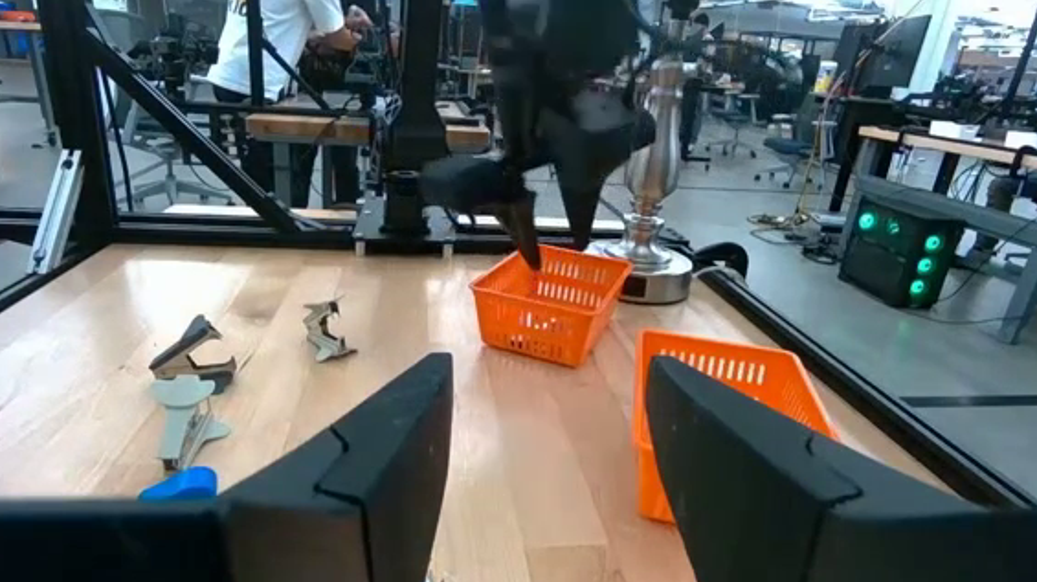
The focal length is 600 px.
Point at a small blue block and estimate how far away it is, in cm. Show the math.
Position in the image: (191, 485)
Endpoints: (152, 485), (214, 481)
Size in the image = √((214 - 152)² + (485 - 481)²) = 62 px
Actual size ≈ 3.4 cm
Depth = focal length · actual size / size in the image = 600 · 3.4 / 62 = 32.9 cm
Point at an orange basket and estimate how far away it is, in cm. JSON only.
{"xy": [546, 309], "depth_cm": 48.5}
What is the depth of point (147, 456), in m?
0.359
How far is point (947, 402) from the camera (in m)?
2.162
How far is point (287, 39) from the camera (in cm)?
203.8
